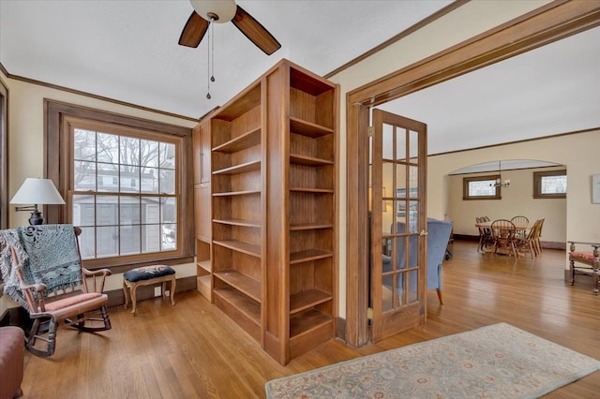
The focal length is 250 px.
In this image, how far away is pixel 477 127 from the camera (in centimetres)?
456

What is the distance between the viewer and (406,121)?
265 centimetres

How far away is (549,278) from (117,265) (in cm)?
687

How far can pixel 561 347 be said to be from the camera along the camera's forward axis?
2.29 metres

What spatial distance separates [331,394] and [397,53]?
260cm

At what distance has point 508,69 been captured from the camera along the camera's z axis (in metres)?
2.61

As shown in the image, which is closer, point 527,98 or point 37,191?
point 37,191

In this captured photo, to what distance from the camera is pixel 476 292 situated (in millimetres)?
3725

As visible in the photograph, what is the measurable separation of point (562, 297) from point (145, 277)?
5.61m

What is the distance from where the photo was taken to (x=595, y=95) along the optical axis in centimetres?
317

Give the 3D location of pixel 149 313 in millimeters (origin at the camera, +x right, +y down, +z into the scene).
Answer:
(-1809, 1370, 3006)

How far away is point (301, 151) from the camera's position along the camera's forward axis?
8.42ft

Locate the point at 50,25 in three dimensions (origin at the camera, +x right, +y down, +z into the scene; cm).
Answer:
(-199, -138, 199)

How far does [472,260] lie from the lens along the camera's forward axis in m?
5.80

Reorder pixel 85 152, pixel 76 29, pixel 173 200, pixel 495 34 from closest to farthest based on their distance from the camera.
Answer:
pixel 495 34 < pixel 76 29 < pixel 85 152 < pixel 173 200

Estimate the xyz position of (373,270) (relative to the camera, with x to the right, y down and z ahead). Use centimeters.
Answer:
(70, 67, 238)

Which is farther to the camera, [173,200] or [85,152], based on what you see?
[173,200]

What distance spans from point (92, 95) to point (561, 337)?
5871mm

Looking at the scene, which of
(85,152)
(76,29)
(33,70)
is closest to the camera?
(76,29)

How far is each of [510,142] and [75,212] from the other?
7794 mm

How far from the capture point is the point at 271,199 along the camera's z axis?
2.20 m

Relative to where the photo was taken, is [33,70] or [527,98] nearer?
[33,70]

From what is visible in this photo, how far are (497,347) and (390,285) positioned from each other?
3.41 ft
